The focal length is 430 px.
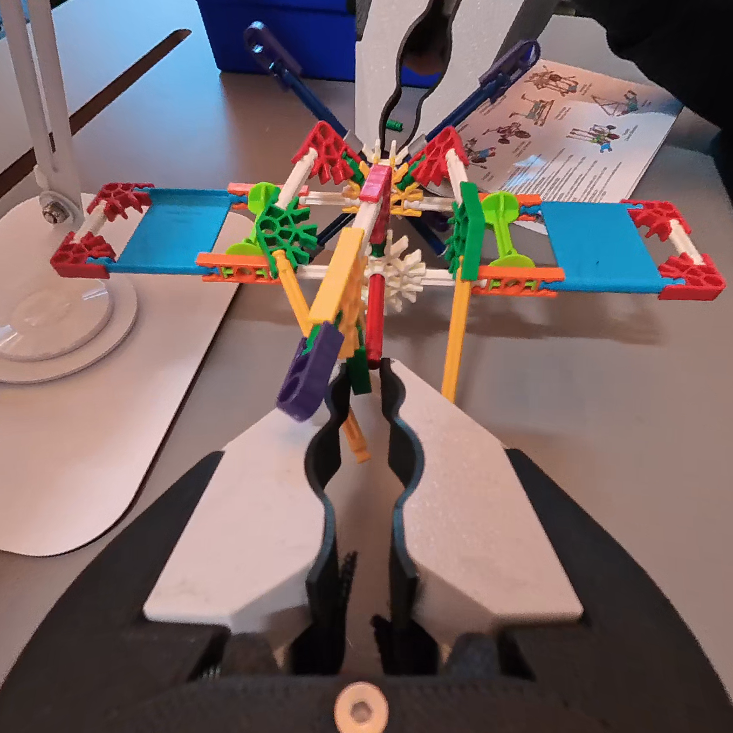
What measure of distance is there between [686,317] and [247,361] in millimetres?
249

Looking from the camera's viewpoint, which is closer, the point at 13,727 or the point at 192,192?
the point at 13,727

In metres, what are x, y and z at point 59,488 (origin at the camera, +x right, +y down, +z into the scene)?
(-0.129, 0.052, 0.178)

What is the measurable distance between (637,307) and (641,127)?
170 mm

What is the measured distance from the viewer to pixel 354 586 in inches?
6.27

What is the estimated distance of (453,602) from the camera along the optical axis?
6.2 cm

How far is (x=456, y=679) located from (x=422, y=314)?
215 millimetres

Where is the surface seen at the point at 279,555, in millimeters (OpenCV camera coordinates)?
(-14, 31, 68)

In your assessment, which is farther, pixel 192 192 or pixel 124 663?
pixel 192 192

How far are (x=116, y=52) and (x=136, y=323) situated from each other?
1.270 feet

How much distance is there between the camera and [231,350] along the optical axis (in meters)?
0.231

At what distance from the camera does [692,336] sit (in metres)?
0.245

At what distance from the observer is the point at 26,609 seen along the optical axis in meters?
0.151

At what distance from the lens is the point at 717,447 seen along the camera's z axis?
20.1 centimetres

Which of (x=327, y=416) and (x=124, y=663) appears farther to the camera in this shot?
(x=327, y=416)

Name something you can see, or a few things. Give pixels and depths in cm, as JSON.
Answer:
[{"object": "red rod", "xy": [375, 308], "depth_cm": 15.6}, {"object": "grey table", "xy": [576, 397], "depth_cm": 21.8}, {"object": "multicoloured construction-toy model", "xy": [386, 235], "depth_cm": 17.3}, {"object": "printed instruction sheet", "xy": [576, 128], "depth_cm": 34.9}]

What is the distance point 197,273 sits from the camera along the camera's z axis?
0.599ft

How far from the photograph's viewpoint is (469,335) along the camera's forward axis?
0.242 meters
